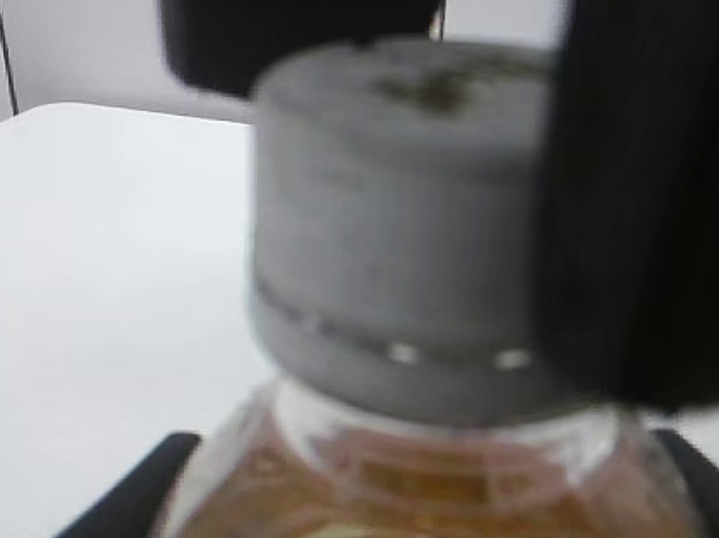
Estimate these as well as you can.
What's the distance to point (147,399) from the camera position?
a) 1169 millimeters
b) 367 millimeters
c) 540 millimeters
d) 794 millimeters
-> b
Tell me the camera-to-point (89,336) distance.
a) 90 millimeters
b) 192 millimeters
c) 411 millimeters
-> c
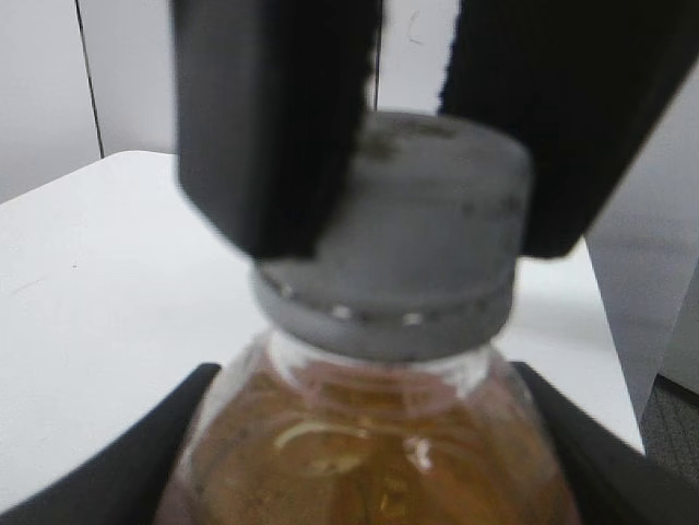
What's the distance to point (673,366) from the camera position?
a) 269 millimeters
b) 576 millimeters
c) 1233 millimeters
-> c
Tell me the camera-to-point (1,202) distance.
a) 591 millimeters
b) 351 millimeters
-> a
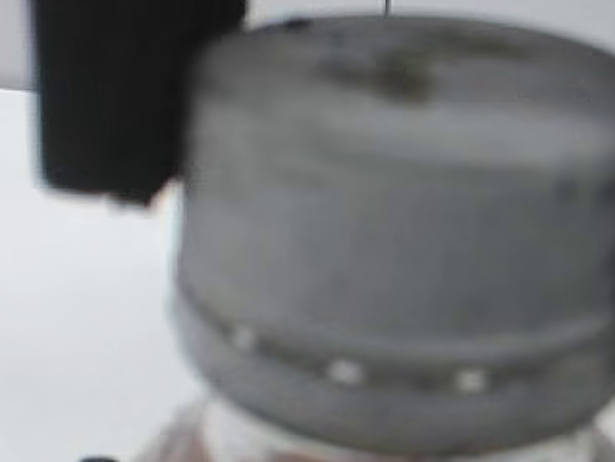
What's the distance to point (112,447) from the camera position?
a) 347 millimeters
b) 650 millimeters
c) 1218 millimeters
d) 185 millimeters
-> a
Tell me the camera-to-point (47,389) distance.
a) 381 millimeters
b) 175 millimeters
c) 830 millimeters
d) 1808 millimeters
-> a
